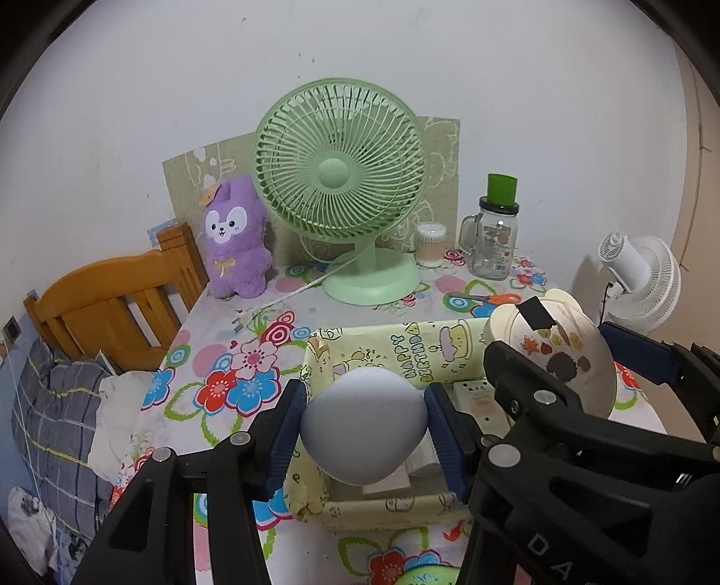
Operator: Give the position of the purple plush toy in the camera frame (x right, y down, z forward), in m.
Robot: -0.215, -0.131, 0.427
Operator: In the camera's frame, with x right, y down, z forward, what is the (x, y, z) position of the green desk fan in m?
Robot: -0.022, -0.147, 0.276
